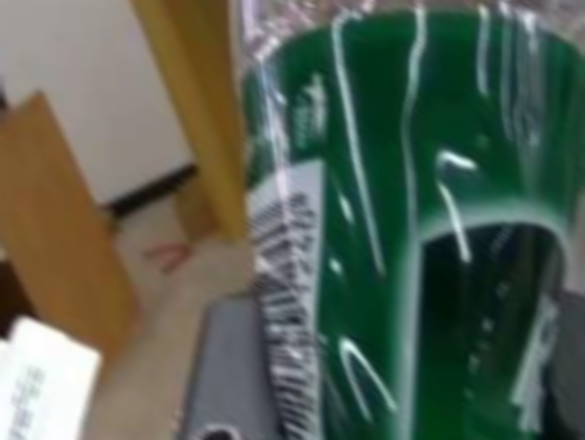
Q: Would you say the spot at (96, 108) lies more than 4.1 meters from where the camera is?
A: No.
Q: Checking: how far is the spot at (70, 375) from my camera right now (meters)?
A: About 0.17 meters.
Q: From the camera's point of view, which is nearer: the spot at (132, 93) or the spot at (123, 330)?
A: The spot at (123, 330).
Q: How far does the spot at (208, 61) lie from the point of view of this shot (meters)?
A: About 1.73 meters.
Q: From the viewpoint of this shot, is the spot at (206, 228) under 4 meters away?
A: Yes.
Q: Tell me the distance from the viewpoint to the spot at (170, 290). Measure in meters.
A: About 1.69 meters.
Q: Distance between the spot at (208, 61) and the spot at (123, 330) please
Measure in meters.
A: About 0.50 meters.
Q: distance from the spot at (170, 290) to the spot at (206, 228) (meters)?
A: About 0.19 meters.
